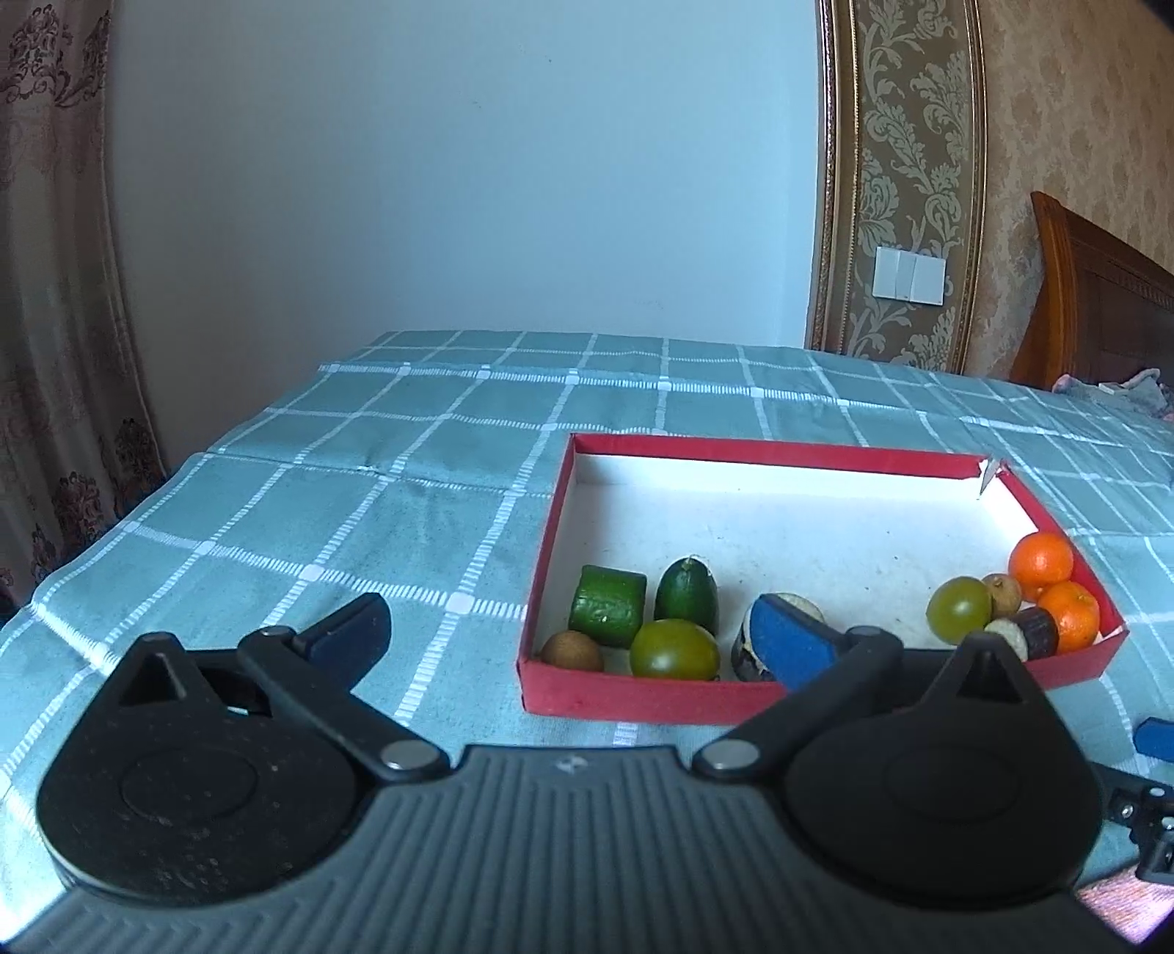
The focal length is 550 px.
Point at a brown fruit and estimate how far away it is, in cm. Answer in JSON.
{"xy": [569, 650], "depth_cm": 19.9}
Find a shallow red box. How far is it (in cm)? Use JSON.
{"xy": [862, 531], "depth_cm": 30.1}
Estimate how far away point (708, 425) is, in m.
0.444
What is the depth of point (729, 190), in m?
0.772
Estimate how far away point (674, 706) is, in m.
0.182
